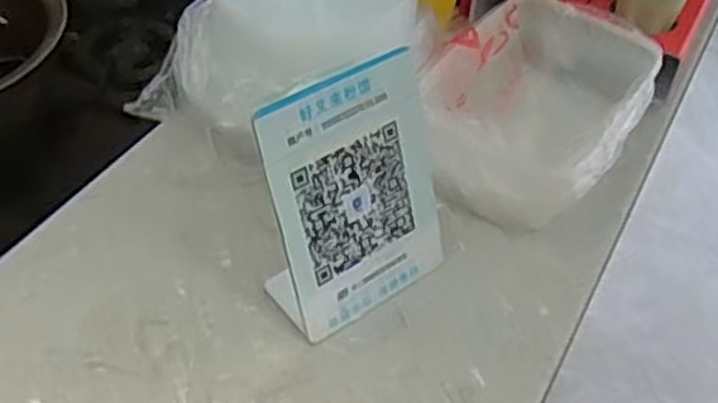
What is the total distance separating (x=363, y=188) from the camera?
510 millimetres

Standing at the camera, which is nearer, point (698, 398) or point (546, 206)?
point (546, 206)

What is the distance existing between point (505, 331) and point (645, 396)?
1.213m

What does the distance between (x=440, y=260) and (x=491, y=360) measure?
80mm

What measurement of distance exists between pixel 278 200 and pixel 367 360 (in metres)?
0.120

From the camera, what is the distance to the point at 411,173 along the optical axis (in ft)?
1.743

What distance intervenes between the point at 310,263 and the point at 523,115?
0.281m

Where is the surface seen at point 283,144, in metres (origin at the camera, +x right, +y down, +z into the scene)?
(-0.042, -0.032, 0.463)

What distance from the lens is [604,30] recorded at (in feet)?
2.300

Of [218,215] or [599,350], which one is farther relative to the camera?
[599,350]

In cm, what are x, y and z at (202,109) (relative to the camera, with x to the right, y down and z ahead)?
(-11.0, -6.5, 58.4)

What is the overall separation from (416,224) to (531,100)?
219 millimetres

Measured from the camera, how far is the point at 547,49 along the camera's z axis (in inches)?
28.35

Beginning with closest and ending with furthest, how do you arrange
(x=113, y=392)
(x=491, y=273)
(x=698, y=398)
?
(x=113, y=392) < (x=491, y=273) < (x=698, y=398)

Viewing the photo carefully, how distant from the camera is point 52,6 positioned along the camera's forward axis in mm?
807

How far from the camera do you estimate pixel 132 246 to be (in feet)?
1.839

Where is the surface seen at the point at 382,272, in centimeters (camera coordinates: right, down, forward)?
(1.5, 4.6, 54.1)

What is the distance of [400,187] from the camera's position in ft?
1.736

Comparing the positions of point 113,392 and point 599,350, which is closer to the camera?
point 113,392

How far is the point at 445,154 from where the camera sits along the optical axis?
23.10 inches

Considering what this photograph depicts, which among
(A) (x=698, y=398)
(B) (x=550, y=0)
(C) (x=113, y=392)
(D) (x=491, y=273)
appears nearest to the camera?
(C) (x=113, y=392)

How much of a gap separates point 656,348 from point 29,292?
145.5cm

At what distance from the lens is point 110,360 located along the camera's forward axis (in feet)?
1.650
